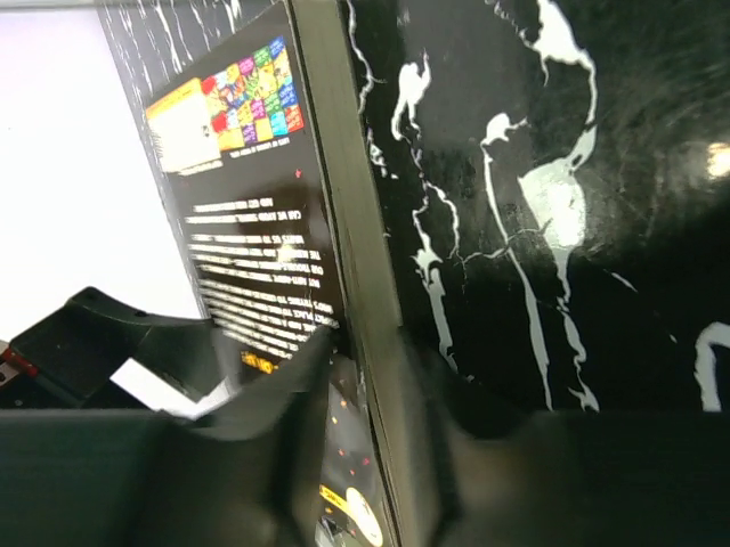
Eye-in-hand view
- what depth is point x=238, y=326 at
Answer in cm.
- Roughly 21.2 cm.
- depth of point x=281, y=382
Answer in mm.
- 95 mm, roughly.
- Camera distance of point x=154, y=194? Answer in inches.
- About 28.9 in from the camera.
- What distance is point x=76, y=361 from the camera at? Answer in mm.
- Somewhere near 253 mm.
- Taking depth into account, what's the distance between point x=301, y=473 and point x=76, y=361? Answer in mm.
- approx 231 mm
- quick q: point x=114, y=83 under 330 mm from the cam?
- no
